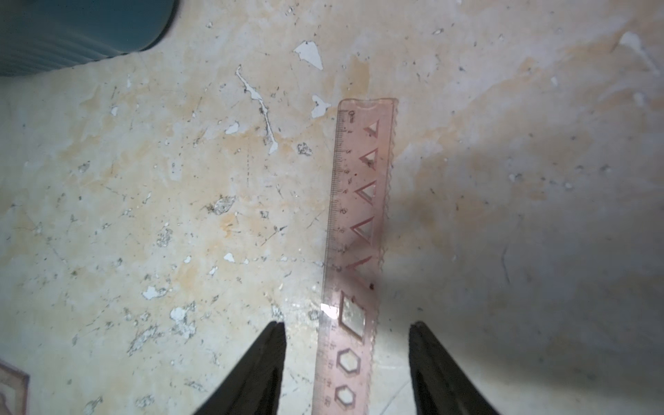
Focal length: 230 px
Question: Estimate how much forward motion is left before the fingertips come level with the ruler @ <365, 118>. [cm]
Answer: roughly 6.7 cm

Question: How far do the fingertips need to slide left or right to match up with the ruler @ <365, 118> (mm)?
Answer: 12 mm to the right

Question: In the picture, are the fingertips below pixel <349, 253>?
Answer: yes

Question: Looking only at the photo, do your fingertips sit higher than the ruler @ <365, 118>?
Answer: no

